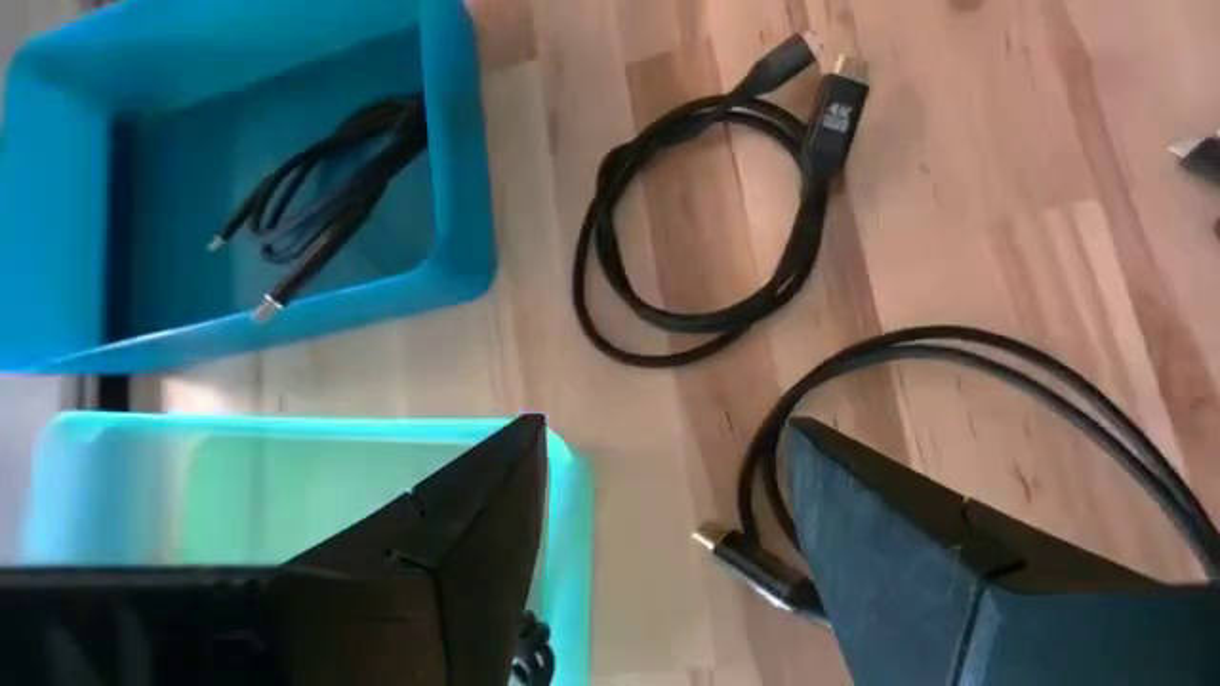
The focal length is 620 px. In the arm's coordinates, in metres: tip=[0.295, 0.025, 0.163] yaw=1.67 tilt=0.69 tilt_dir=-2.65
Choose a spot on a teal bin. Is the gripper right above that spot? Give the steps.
Teal bin: pixel (162, 488)
Going straight down, the gripper lands at: (755, 495)
Gap right in the picture: about -0.315 m
Gap up in the picture: about 0.007 m
Picture right, in the arm's axes = (cos(yaw), sin(yaw)) = (cos(1.67), sin(1.67)) = (-0.099, 0.995)
Picture up, in the arm's axes = (-sin(yaw), cos(yaw)) = (-0.995, -0.099)
Move = gap right * picture right + gap up * picture up = -0.315 * (-0.099, 0.995) + 0.007 * (-0.995, -0.099) = (0.024, -0.314) m
New position = tip + move = (0.295, 0.025) + (0.024, -0.314) = (0.319, -0.289) m
Distance to move = sqrt(0.024^2 + (-0.314)^2) = 0.315 m
Lined up (within 0.02 m)? 0.315 >= 0.02, so no
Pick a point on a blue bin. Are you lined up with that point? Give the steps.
Blue bin: pixel (176, 92)
Going straight down, the gripper lands at: (755, 495)
Gap right in the picture: about -0.323 m
Gap up in the picture: about 0.240 m
Picture right, in the arm's axes = (cos(yaw), sin(yaw)) = (cos(1.67), sin(1.67)) = (-0.099, 0.995)
Picture up, in the arm's axes = (-sin(yaw), cos(yaw)) = (-0.995, -0.099)
Move = gap right * picture right + gap up * picture up = -0.323 * (-0.099, 0.995) + 0.240 * (-0.995, -0.099) = (-0.207, -0.345) m
New position = tip + move = (0.295, 0.025) + (-0.207, -0.345) = (0.088, -0.320) m
Distance to move = sqrt((-0.207)^2 + (-0.345)^2) = 0.402 m
Lined up (within 0.02 m)? 0.402 >= 0.02, so no
